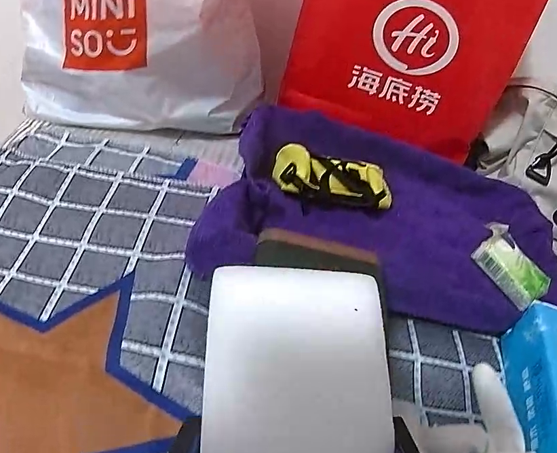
**The spot at pixel x=60, y=352 vs the small green pack seen at x=511, y=264: is the first one farther from the camera?**
Nope.

**Need to know how much deeper the spot at pixel x=341, y=115 is than the spot at pixel x=253, y=191. Give it in cm. Tell me briefly.**
The gap is 13.2 cm.

**Who is nearer to the camera, the spot at pixel x=72, y=80 or the spot at pixel x=356, y=82? Tell me briefly.**
The spot at pixel x=72, y=80 is nearer the lens.

**Estimate the distance between the camera and the spot at pixel x=195, y=2. Give it in cm. Tell me briefly.**
Depth: 29.3 cm.

**So how far away from us is the spot at pixel x=302, y=384 in this picture, in cm? Tell me briefly.**
10.2 cm, roughly.

